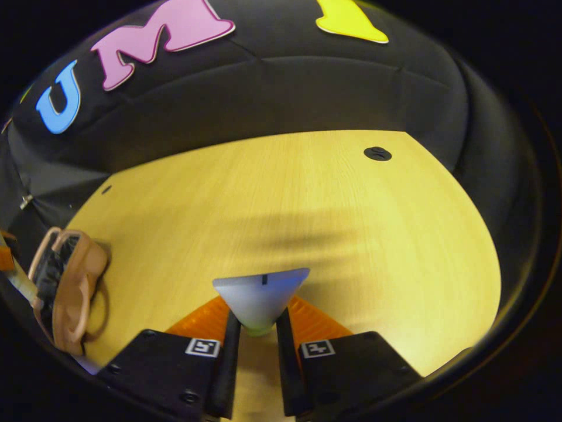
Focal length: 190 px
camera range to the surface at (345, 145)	14.1 inches.
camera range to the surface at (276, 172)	12.7 inches.
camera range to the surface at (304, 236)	8.6 inches.
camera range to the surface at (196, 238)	9.4 inches.
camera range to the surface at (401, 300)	5.5 inches.
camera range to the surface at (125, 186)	16.3 inches.
